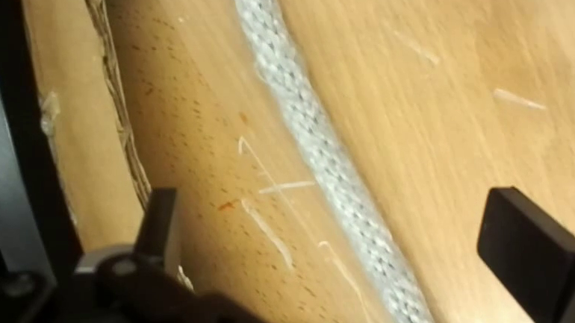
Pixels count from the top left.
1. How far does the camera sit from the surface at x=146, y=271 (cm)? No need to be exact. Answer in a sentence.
Its depth is about 11 cm.
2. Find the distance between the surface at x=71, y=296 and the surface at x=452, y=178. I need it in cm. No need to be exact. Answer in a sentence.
It's about 17 cm.
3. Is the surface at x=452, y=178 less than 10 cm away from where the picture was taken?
no
